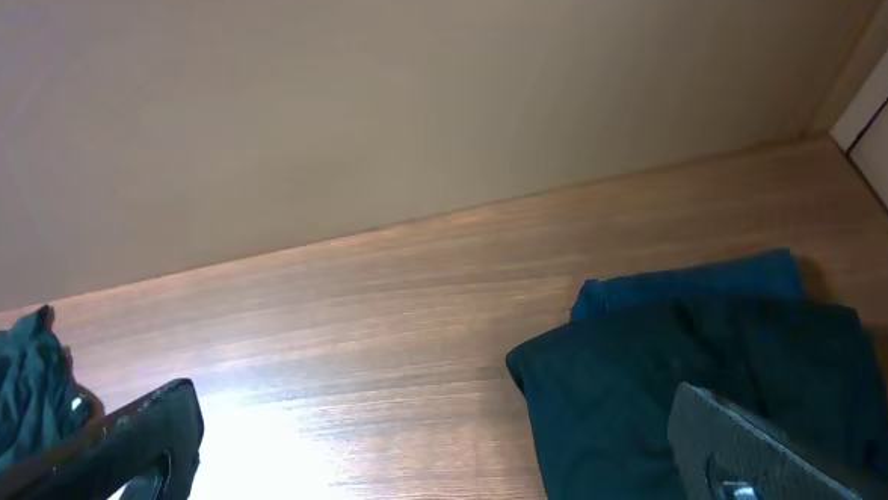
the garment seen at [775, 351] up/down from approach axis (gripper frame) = 18 centimeters down.
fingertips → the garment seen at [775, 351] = 40 centimeters.
